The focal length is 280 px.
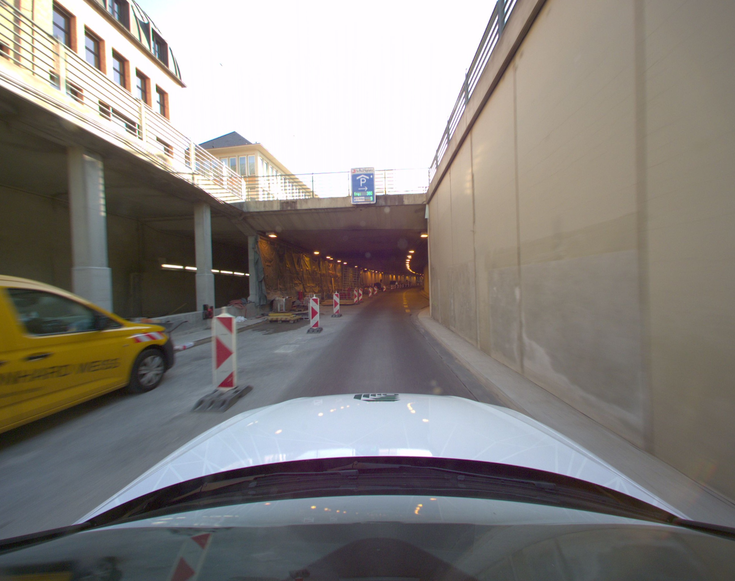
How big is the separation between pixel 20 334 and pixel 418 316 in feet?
38.1

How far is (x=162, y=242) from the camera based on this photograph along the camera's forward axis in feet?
47.2

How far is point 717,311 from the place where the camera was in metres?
1.80

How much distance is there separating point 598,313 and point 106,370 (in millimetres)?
5848

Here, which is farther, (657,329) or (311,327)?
(311,327)

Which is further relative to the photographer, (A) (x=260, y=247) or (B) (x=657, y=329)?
(A) (x=260, y=247)

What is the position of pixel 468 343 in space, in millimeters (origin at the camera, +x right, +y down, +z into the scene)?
(2391, 1328, 6836)

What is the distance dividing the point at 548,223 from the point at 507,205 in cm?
117

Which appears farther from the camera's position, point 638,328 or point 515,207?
point 515,207

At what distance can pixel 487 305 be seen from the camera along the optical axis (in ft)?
18.2

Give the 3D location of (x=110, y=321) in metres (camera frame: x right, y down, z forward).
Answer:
(-3.43, 0.42, 3.59)

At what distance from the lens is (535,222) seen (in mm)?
3783

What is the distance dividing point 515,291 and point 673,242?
242 centimetres

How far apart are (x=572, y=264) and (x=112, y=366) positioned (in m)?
5.90

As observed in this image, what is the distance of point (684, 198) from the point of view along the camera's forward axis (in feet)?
6.42

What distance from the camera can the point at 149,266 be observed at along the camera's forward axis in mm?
13526

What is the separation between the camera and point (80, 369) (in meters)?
3.28

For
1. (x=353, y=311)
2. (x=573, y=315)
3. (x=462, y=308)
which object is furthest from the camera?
(x=353, y=311)

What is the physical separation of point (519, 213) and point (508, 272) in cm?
98

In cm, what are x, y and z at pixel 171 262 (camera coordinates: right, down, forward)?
(-1093, -142, 1492)

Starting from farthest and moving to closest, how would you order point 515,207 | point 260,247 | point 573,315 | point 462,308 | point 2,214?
point 260,247 → point 2,214 → point 462,308 → point 515,207 → point 573,315

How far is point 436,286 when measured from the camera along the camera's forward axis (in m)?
10.8

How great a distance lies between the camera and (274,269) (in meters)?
16.7
